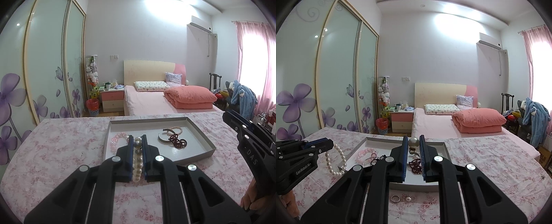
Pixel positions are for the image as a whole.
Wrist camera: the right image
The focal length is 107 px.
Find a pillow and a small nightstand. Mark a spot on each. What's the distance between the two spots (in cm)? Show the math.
Pillow: pixel (441, 108), depth: about 196.7 cm
Small nightstand: pixel (402, 120), depth: about 212.0 cm
Offset across the image: about 79.8 cm
Depth offset = 212.0 - 196.7 = 15.3 cm
Straight-line distance = sqrt(offset across the image^2 + depth offset^2) = sqrt(79.8^2 + 15.3^2) = 81.3 cm
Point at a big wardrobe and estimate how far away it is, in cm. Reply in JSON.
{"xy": [336, 78], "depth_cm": 103.0}
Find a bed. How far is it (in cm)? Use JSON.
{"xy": [431, 124], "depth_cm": 149.1}
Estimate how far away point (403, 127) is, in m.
2.151
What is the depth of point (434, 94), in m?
2.257
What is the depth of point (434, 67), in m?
2.191
